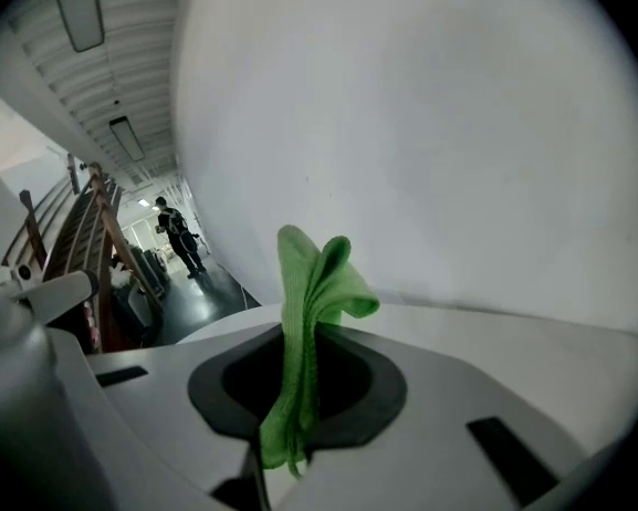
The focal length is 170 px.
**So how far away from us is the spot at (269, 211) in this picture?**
50.8 centimetres

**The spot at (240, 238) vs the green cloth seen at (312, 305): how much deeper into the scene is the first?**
81.6 centimetres

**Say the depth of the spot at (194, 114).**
61.2 centimetres

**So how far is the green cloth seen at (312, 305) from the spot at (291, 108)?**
34.8 centimetres

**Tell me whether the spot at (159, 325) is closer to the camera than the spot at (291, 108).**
no

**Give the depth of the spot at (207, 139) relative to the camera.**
62.4 centimetres

